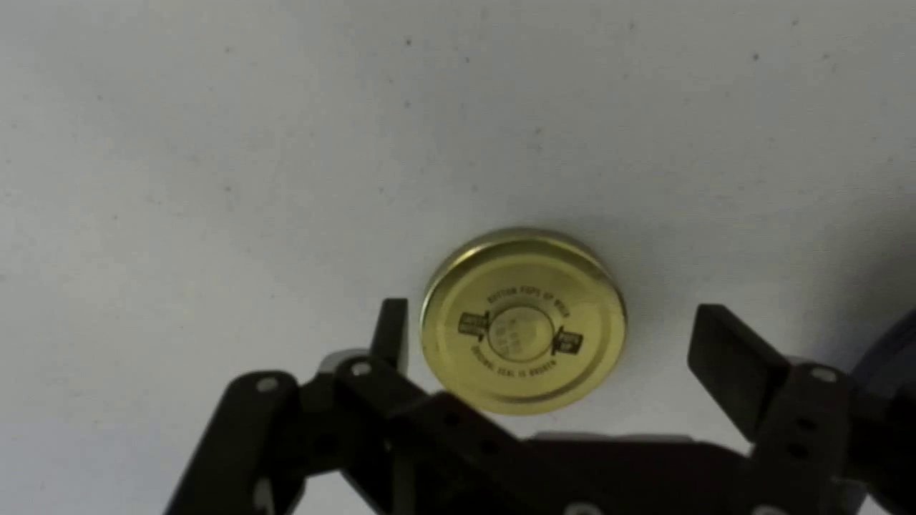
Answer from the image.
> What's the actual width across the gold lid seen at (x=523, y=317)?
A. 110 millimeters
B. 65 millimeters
B. 65 millimeters
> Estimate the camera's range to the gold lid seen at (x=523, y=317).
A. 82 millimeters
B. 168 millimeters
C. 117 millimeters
B. 168 millimeters
